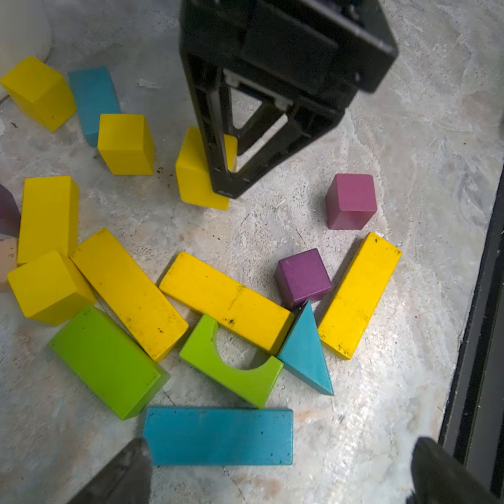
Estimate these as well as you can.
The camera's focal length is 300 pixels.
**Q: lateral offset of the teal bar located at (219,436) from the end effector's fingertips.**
Left 37 mm

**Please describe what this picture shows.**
Colourful toy blocks in yellow, green, blue and purple shades are scattered on a worn grey surface, with a black robot gripper reaching in from the top.

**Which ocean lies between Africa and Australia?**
The Indian Ocean

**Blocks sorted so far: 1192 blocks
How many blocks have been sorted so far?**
1192 blocks

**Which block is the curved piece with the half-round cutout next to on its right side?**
It is next to a blue triangular block.

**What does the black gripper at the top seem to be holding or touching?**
It seems to be touching a yellow block.

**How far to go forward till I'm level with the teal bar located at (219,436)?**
61 mm

